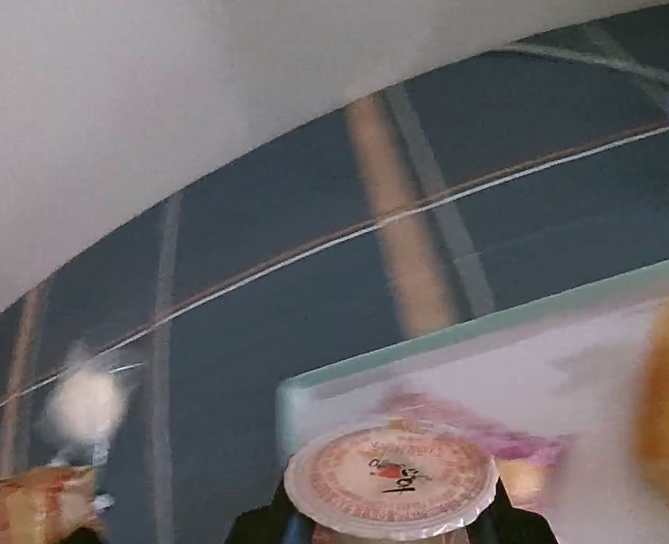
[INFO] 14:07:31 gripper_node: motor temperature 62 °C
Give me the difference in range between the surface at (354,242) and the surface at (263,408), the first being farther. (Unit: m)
0.045
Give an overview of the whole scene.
A black gripper holds a small cup with a printed foil lid near a pale tray with a greenish rim, which has a pink and purple packet in it. The surface is covered by a dark blue-grey striped cloth, with a blurry white wrapped item and an orange-brown packet at the left. A smooth, pale curved surface fills the upper left.
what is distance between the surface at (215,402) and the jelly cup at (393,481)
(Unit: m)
0.238
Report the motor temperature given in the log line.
62 °C
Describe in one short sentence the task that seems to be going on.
A gripper seems to be moving a small sealed cup into or out of a pale tray.
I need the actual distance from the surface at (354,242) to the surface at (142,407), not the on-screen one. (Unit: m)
0.197
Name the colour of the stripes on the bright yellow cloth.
The cloth is dark blue-grey, with tan, grey and white stripes.
